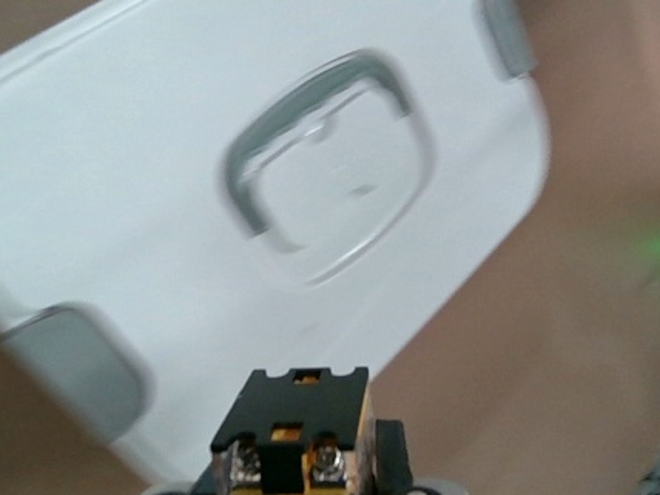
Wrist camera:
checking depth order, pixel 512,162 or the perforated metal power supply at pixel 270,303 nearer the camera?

No perforated metal power supply in view, so I can't say.

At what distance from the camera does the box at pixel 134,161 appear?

About 26.4 centimetres.

